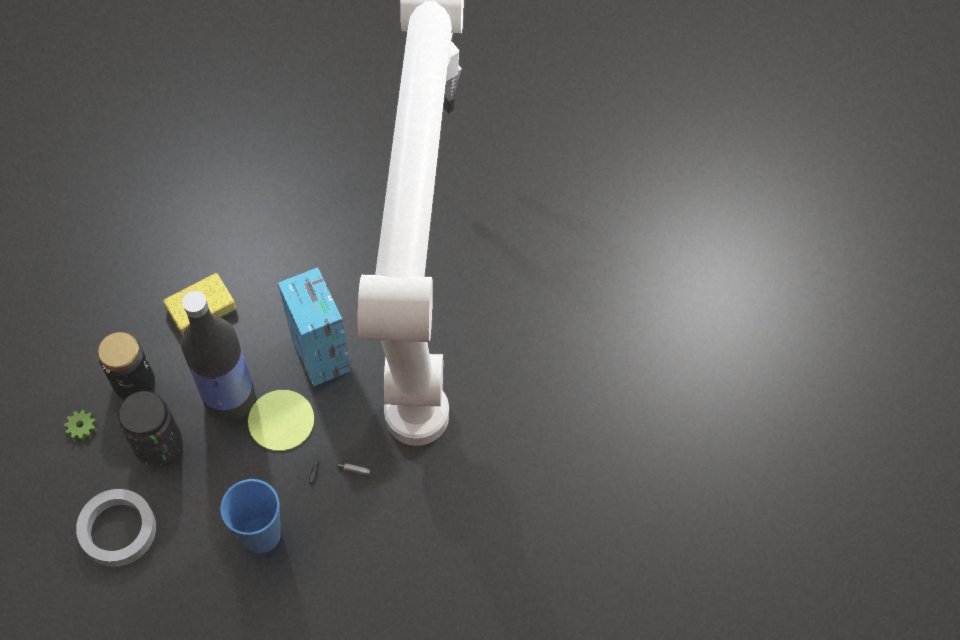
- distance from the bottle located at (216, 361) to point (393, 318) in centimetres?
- The distance is about 45 centimetres.
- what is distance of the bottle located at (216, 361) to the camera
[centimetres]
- It's 191 centimetres away.
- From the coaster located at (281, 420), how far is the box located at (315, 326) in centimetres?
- About 19 centimetres apart.
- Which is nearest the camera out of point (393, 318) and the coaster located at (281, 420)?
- It's point (393, 318).
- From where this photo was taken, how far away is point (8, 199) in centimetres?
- Point (8, 199) sits about 225 centimetres away.
